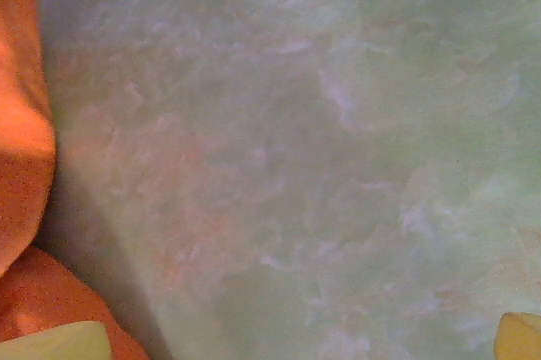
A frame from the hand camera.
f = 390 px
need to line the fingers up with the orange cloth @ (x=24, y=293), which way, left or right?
left
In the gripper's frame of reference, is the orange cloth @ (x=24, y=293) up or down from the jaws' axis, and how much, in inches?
down: 2.9
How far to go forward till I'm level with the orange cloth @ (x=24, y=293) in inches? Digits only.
4.0
